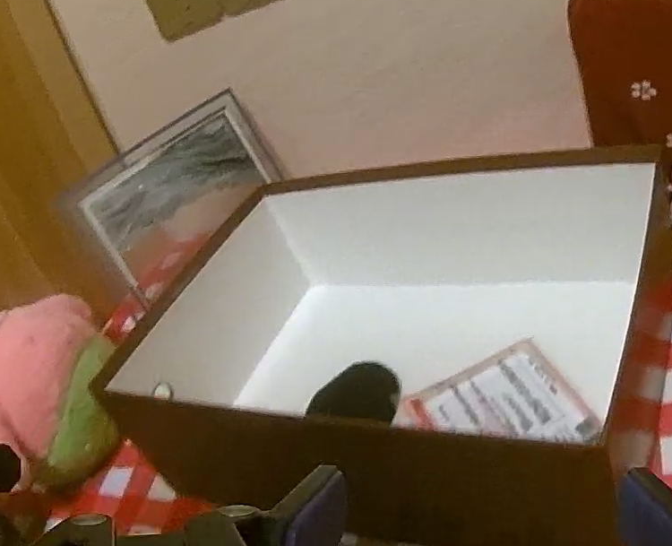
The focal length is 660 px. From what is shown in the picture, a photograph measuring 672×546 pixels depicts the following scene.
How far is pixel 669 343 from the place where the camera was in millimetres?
401

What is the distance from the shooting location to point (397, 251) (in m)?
0.564

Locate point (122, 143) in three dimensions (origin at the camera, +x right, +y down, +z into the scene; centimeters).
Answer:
(-28.1, -16.6, 82.9)

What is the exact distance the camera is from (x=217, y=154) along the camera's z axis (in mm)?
703

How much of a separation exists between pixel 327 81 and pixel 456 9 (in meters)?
0.159

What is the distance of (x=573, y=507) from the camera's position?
0.275m

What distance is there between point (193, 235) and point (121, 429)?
286mm

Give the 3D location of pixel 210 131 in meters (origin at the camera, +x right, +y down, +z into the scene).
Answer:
(-0.138, -0.150, 0.700)

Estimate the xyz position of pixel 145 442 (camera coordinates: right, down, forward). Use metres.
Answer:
(-0.136, 0.114, 0.446)

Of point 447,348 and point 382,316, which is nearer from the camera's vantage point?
point 447,348

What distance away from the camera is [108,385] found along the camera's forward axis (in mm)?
448

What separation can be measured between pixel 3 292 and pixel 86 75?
294 millimetres

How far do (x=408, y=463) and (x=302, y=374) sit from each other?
249 mm

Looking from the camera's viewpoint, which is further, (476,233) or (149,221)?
(149,221)

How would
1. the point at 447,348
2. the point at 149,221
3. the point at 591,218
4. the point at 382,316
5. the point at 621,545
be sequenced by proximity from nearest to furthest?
the point at 621,545 → the point at 591,218 → the point at 447,348 → the point at 382,316 → the point at 149,221

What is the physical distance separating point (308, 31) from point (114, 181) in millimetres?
248

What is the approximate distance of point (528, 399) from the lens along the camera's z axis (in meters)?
0.424

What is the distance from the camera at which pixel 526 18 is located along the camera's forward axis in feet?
1.920

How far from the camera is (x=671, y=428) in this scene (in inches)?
14.18

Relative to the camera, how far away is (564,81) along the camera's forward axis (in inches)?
24.00

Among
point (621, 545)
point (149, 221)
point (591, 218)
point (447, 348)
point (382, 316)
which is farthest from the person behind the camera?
point (149, 221)

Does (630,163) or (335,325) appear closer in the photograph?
(630,163)

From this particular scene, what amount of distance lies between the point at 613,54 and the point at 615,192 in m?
0.098
